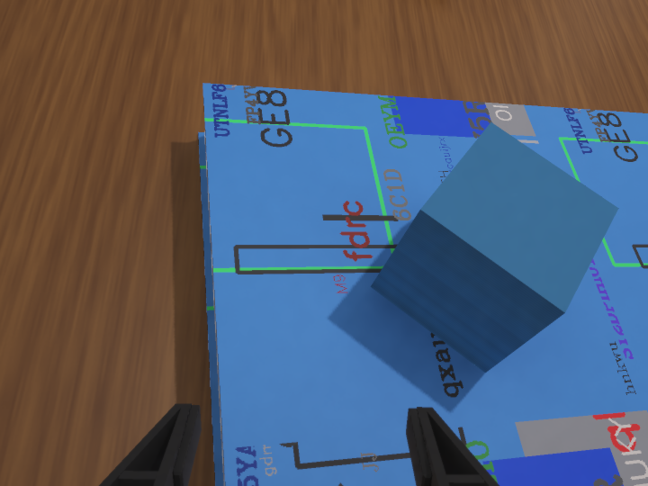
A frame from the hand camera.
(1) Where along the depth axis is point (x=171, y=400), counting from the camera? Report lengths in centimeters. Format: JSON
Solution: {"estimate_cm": 16.0}
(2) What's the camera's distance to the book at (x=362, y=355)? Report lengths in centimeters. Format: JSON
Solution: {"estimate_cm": 15.3}
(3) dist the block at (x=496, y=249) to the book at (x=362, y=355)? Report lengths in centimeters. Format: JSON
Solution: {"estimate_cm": 4.4}
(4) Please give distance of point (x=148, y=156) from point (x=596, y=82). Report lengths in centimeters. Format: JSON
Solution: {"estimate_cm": 20.2}
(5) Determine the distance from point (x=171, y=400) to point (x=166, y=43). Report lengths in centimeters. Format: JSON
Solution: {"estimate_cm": 13.5}
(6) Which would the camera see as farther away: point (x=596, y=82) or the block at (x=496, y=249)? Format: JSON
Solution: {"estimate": "point (x=596, y=82)"}
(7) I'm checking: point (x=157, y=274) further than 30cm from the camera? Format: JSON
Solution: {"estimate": false}
